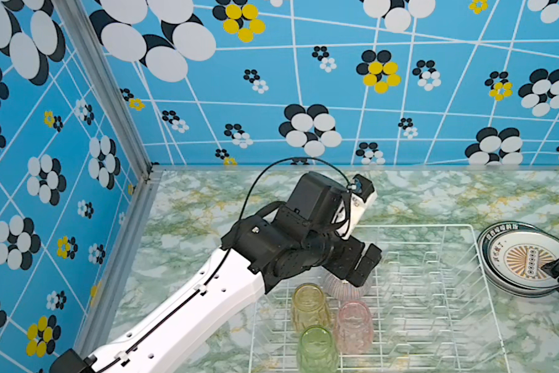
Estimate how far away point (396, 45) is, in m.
0.998
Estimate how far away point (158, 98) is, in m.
1.096
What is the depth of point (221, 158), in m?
1.245
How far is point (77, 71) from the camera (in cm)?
96.5
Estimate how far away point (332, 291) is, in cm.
94.2
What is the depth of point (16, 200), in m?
0.781
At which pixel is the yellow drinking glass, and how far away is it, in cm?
(310, 307), 84.3 cm
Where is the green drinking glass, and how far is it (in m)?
(318, 357), 0.791 m
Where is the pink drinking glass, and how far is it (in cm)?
(354, 327), 82.9 cm
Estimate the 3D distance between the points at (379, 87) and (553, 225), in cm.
53.9
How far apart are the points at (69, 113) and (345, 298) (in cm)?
69.0
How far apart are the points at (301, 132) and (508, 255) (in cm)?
58.9
